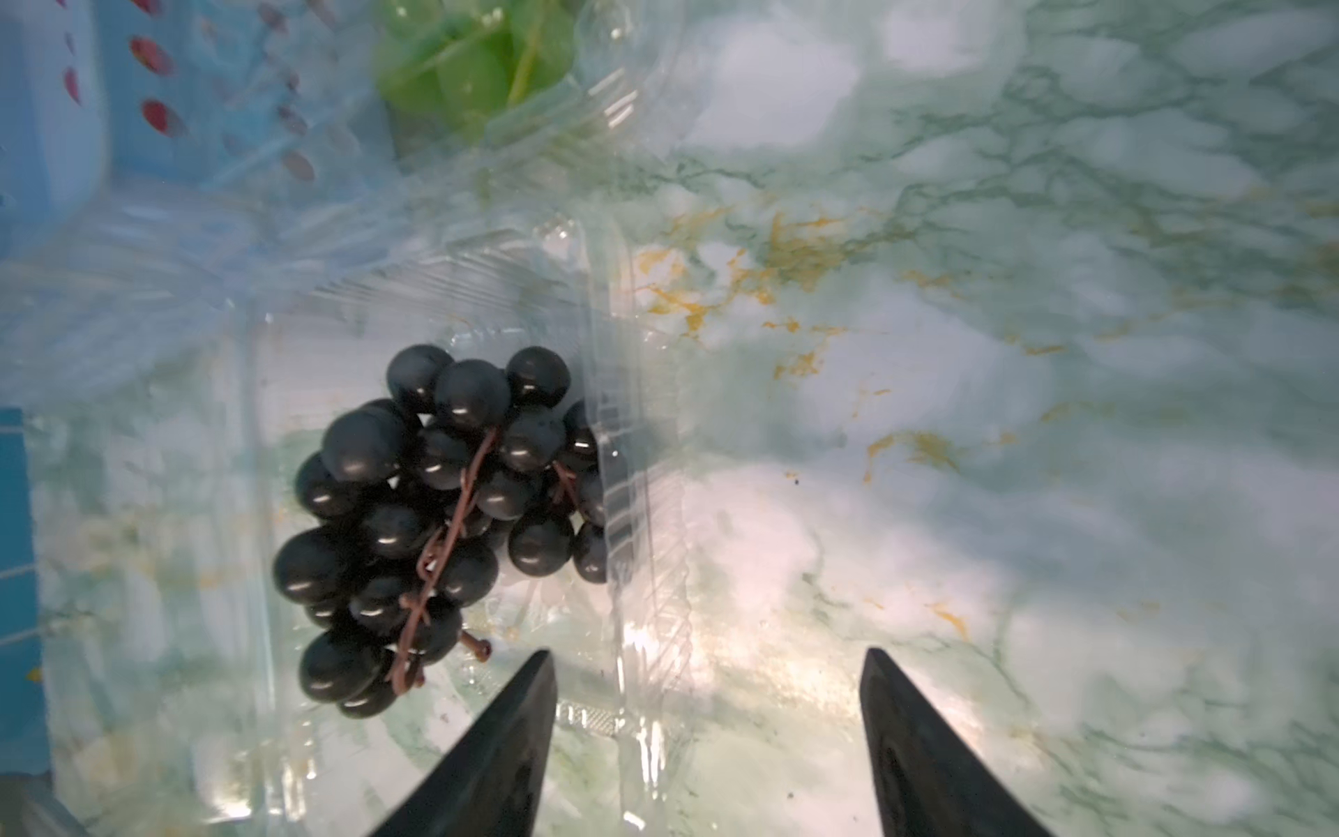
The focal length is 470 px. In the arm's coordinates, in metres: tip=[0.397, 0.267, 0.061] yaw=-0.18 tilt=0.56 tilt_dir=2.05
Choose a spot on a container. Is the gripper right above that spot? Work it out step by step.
Container: pixel (192, 739)
Spot straight below the gripper: (755, 587)
Offset right in the picture ≈ -0.335 m
Offset up in the picture ≈ -0.132 m
Picture right, in the arm's axes = (cos(yaw), sin(yaw)) = (cos(-0.18), sin(-0.18)) = (0.984, -0.179)
Picture up, in the arm's axes = (-sin(yaw), cos(yaw)) = (0.179, 0.984)
Move = offset right × picture right + offset up × picture up = -0.335 × (0.984, -0.179) + (-0.132) × (0.179, 0.984) = (-0.353, -0.070) m
Goal = tip + move = (0.397, 0.267) + (-0.353, -0.070) = (0.044, 0.197) m
Length of the move = √((-0.353)² + (-0.070)²) = 0.360 m
Lined up (within 0.02 m)? 0.360 ≥ 0.02, so no
